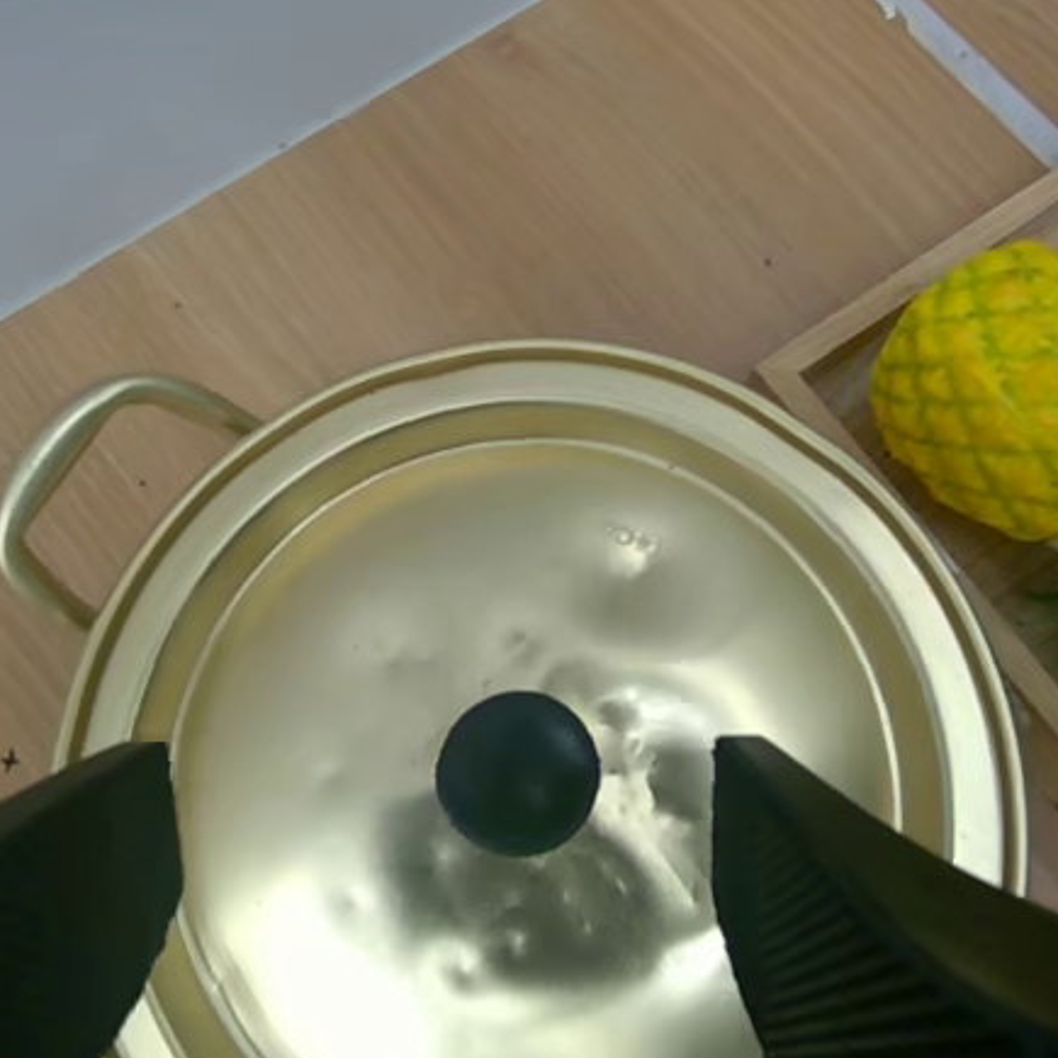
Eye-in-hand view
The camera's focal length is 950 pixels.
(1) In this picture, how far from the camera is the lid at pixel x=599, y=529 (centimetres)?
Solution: approx. 18.4 centimetres
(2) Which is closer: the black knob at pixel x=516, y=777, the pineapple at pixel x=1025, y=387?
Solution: the black knob
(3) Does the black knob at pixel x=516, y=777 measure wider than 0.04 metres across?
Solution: no
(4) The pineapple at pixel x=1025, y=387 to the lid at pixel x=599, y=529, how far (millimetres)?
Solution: approx. 94 millimetres
